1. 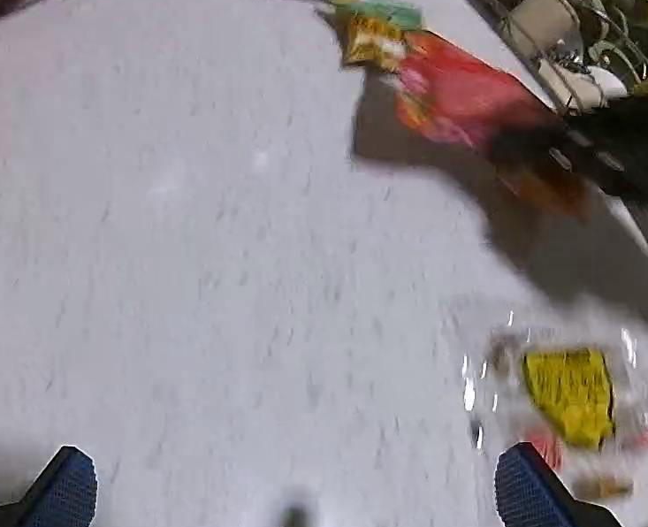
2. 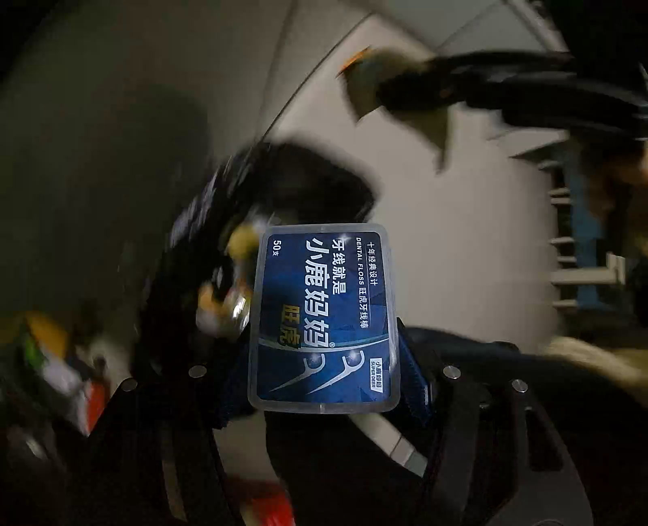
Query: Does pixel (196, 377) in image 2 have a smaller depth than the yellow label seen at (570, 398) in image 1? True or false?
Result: true
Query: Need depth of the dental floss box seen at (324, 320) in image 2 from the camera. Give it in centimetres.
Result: 10.1 cm
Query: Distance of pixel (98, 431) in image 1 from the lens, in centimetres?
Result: 16.5 cm
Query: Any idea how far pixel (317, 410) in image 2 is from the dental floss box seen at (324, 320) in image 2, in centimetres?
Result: 3.8 cm
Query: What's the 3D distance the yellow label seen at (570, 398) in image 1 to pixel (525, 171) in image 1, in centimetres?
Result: 10.8 cm
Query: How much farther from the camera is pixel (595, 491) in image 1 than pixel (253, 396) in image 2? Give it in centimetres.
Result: 11.9 cm
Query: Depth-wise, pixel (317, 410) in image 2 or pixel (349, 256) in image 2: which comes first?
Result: pixel (317, 410) in image 2
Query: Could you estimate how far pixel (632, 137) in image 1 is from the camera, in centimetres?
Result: 19.9 cm
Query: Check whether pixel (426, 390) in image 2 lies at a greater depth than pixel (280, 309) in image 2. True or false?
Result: false
